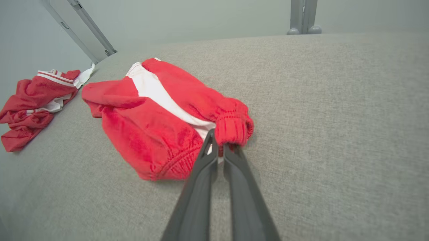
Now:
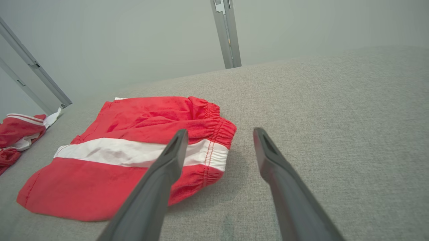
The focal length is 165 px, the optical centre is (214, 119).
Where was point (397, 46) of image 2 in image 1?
out of view
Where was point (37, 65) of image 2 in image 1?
[79, 6]
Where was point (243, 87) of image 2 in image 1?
[337, 85]
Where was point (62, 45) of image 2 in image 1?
out of view
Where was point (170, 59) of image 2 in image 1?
[220, 7]
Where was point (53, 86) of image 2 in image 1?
[95, 30]
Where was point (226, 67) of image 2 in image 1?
[293, 24]
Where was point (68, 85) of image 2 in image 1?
[110, 30]
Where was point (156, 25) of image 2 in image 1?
out of view
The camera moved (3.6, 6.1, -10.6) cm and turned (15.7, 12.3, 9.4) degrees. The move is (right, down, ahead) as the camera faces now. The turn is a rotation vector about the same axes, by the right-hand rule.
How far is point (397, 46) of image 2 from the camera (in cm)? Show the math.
Match in image 1: out of view, so can't triangulate
Estimated depth ≈ 32.4 cm
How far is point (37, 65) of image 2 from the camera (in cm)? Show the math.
Match in image 1: (79, 6)
Lens distortion: too large to triangulate
Estimated depth ≈ 84.9 cm
